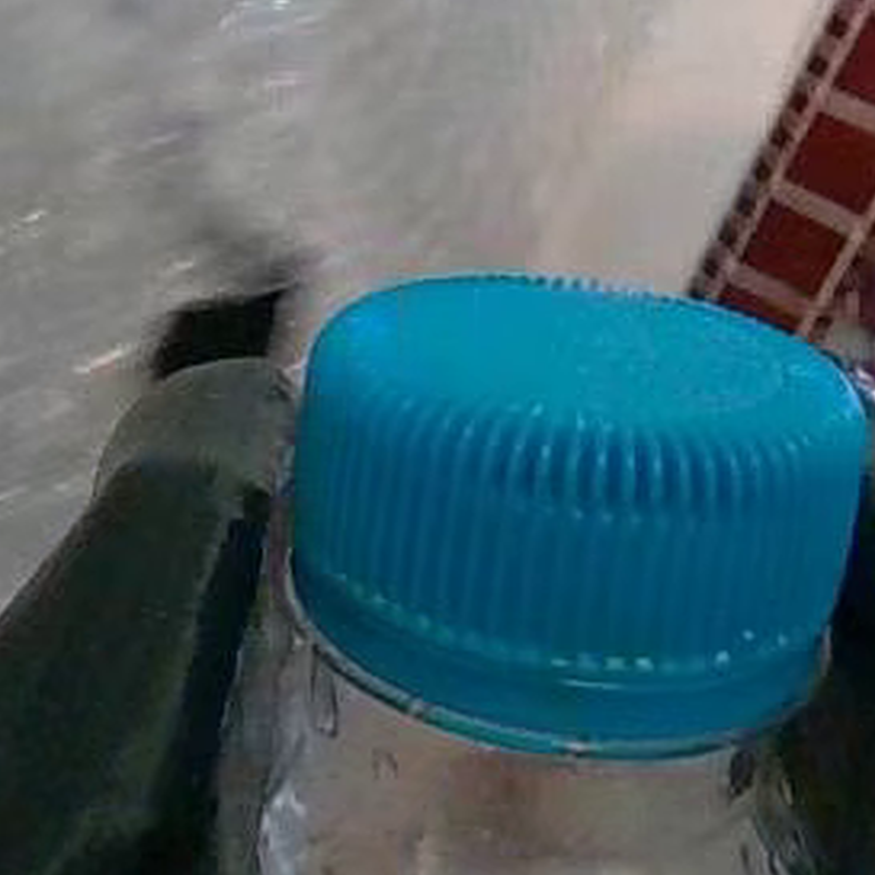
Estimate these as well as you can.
Question: Would you mind estimating how wide the blue cap at <572, 504> is?
Answer: 29 mm.

